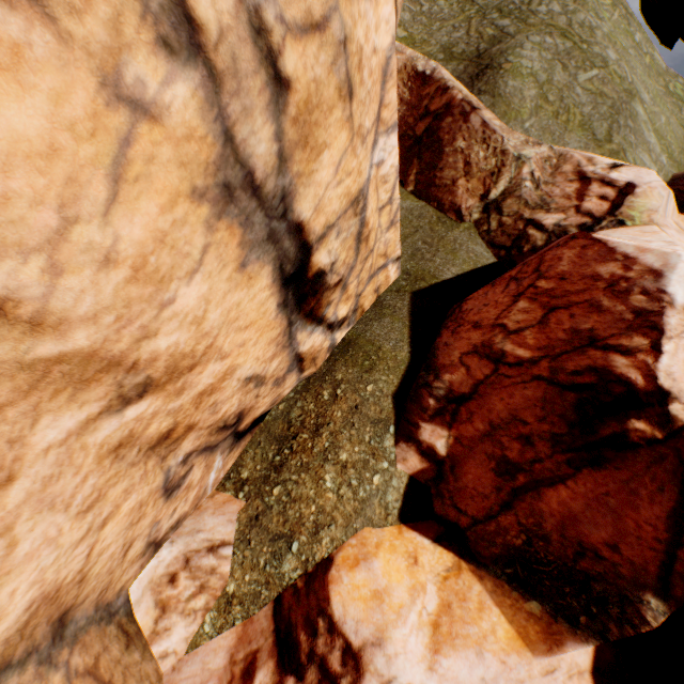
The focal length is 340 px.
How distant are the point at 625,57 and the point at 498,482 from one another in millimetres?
20266

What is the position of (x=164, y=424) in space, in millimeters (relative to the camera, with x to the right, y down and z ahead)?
(-2555, 1189, 4910)

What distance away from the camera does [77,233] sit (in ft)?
8.85

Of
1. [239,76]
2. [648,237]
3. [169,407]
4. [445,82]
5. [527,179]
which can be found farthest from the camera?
[445,82]

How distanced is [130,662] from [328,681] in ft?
10.2

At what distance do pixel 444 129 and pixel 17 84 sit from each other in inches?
508

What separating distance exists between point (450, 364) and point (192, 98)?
7.02m

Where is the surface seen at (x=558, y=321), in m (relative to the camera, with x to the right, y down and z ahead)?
(4.58, -0.44, 7.24)

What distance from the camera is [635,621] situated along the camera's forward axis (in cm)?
525

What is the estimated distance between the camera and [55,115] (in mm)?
2238

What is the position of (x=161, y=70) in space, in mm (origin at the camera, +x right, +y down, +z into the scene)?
(-1385, -2092, 2631)

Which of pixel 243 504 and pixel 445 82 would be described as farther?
pixel 445 82

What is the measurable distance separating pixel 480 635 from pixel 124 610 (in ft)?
19.6

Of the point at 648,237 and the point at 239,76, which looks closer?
the point at 239,76

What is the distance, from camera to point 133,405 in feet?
13.7

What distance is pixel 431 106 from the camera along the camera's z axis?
1285 cm

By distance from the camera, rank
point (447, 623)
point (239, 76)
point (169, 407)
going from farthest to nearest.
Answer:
point (447, 623)
point (169, 407)
point (239, 76)

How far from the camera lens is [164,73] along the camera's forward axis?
265 centimetres

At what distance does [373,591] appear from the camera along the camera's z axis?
19.8 feet

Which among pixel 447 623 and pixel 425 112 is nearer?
pixel 447 623

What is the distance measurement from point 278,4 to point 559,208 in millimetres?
10422

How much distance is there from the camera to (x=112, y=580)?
5430 mm

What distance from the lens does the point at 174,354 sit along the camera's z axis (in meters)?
4.34
